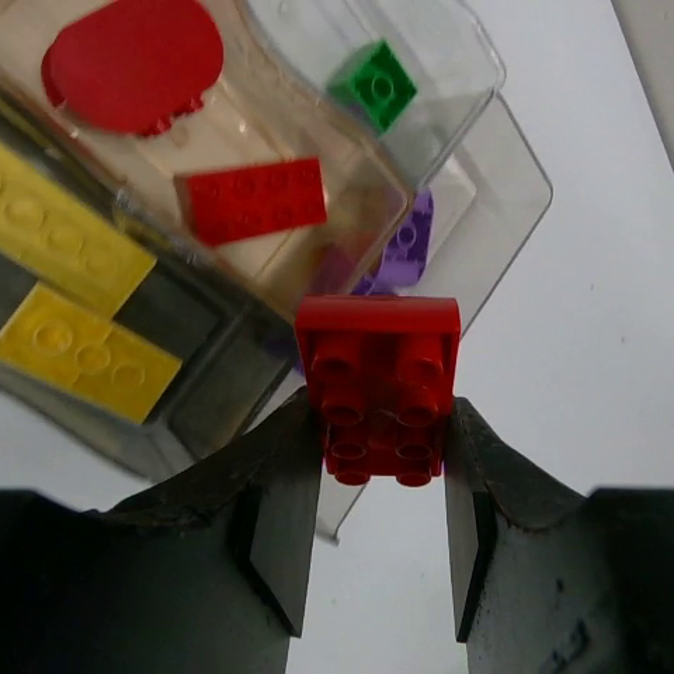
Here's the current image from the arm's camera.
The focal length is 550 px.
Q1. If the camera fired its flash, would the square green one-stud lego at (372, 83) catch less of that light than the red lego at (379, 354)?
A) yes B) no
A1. A

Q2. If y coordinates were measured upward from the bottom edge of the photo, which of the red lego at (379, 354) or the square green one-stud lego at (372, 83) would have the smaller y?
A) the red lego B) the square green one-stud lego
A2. A

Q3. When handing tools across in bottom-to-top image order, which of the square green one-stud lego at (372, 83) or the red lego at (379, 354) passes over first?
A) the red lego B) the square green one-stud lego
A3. A

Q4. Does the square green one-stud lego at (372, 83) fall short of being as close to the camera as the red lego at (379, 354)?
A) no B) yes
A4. B

